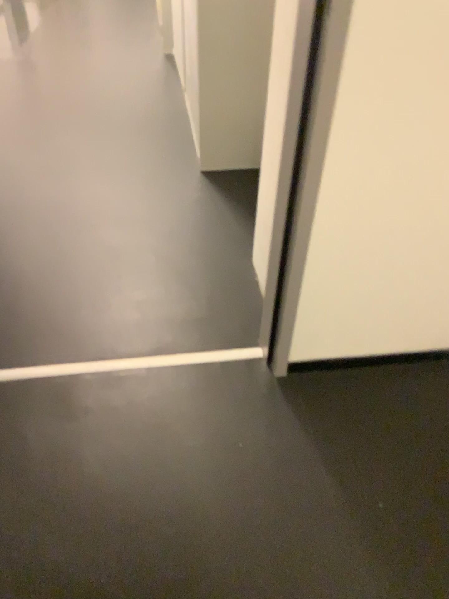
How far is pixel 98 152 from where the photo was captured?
2580mm

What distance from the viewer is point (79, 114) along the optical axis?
298 cm

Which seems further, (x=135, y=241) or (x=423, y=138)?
(x=135, y=241)

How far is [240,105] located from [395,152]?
1.38 m

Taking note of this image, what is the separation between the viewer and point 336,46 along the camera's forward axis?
0.85 m

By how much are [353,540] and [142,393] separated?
656 mm

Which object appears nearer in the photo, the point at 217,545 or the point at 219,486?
the point at 217,545

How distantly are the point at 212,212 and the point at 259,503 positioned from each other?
131cm

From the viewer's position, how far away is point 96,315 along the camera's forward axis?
162cm

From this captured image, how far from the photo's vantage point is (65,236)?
6.48 feet

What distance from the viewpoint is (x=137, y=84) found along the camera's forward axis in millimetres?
3436

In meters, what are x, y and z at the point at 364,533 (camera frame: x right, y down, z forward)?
(0.32, 0.54, 1.11)

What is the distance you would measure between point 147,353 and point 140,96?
233 centimetres

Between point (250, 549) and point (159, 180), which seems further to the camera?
point (159, 180)

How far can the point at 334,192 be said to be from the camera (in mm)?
1076

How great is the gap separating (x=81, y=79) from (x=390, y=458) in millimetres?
3280

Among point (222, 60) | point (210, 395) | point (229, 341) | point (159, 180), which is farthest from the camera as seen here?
point (159, 180)

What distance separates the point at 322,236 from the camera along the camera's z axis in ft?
3.76

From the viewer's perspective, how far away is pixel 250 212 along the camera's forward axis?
217 centimetres

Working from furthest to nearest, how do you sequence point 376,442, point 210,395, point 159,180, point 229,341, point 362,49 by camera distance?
point 159,180 → point 229,341 → point 210,395 → point 376,442 → point 362,49

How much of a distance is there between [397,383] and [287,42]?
0.98 meters

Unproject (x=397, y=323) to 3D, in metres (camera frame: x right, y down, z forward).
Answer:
(0.49, 0.08, 1.39)

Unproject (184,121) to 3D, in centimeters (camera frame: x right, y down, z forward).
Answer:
(-23, -103, 294)
